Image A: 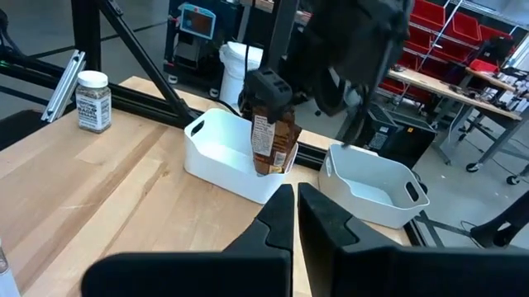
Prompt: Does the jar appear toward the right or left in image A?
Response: Left

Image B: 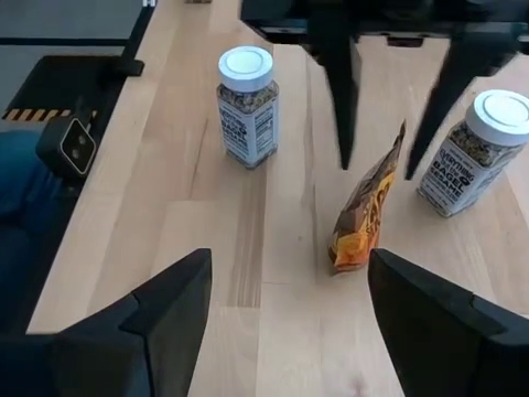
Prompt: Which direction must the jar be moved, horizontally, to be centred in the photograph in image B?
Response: Left

